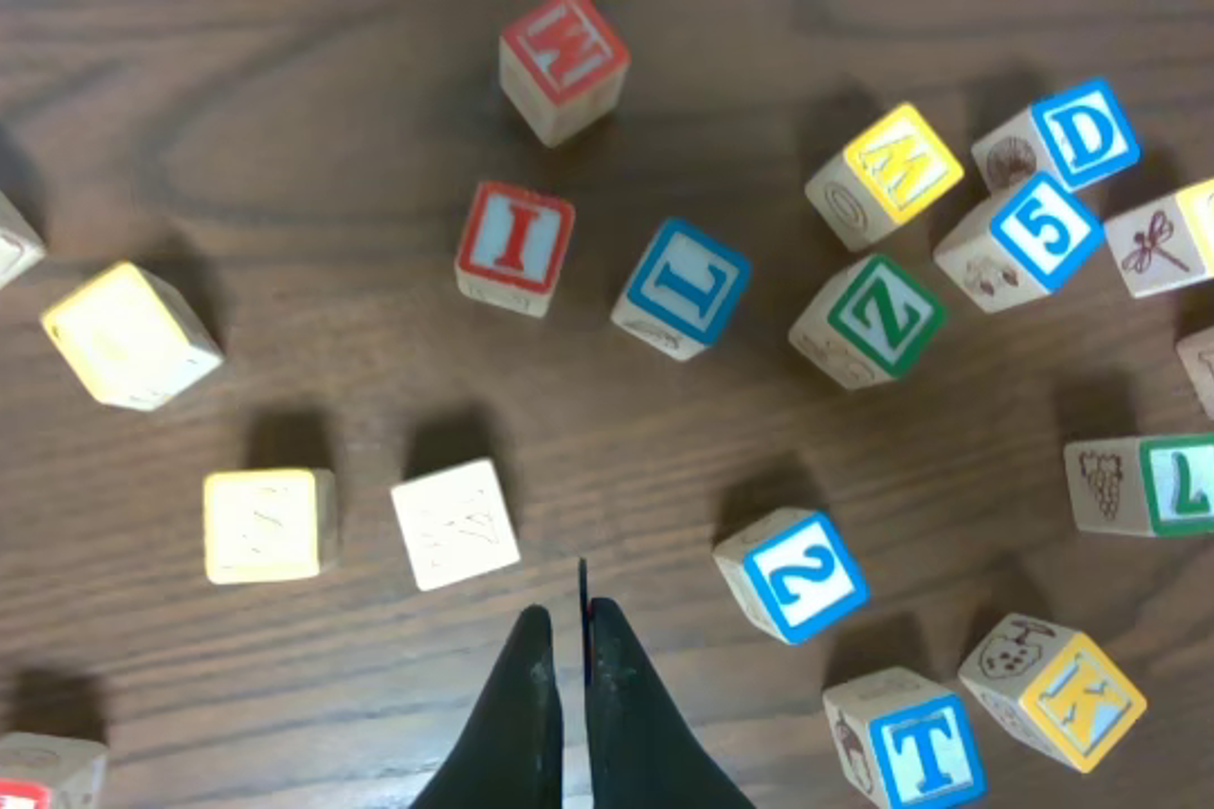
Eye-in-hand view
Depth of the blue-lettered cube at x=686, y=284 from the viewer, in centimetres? 21.9 cm
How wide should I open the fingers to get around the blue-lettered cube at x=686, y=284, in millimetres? 31 mm
